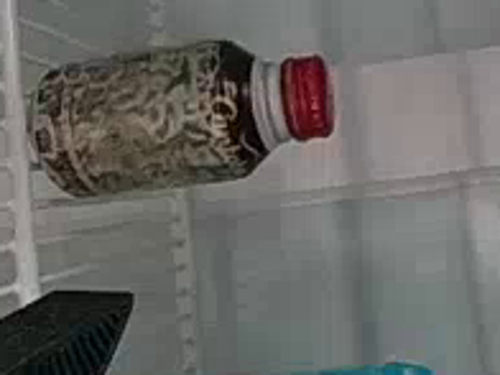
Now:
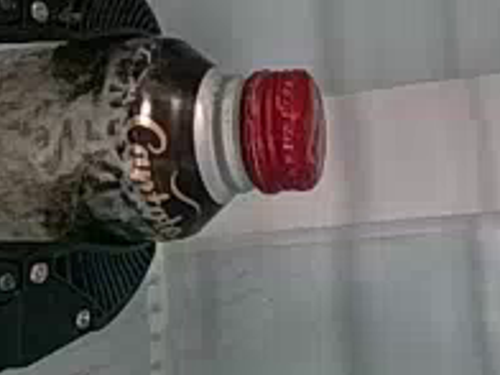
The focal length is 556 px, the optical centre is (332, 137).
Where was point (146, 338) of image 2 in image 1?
[174, 294]
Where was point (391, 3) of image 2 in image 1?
out of view
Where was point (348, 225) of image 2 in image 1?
[353, 185]
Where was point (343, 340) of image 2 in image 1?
[350, 288]
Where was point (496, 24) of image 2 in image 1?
[477, 5]
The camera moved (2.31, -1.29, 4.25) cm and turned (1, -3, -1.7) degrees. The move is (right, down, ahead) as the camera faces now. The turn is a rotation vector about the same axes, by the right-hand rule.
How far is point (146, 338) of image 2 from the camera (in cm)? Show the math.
Match in image 1: (174, 294)
Lens distortion: small
Corrected for the turn = (174, 294) rotated by (-1, 3, 1.7) degrees = (200, 298)
Disparity in x = 200 - 146 = 54 px
Pixels from centre = 200 - 332 = -132 px
Depth = (focal length * move right - pixels from centre * move ahead) / disparity = (556 * 2.31 - (-132) * 4.25) / 54 = (1284.36 - (-561)) / 54 = 1845.36 / 54 = 34.2 cm
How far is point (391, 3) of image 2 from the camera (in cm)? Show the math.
Match in image 1: out of view, so can't triangulate
Estimated depth: about 36.2 cm
